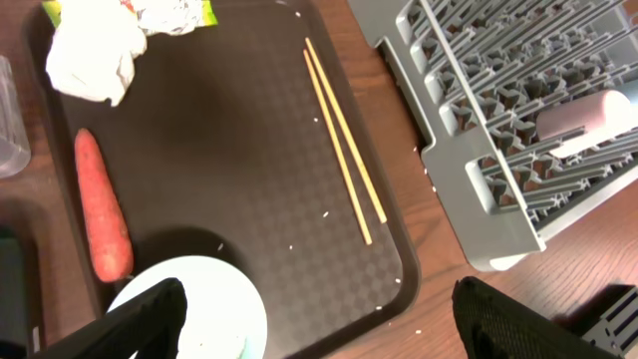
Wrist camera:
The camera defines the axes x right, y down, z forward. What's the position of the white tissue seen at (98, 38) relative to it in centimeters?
(-20.6, -13.1, 29.5)
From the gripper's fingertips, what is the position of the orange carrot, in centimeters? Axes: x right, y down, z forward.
(-17.0, 1.7, 16.4)
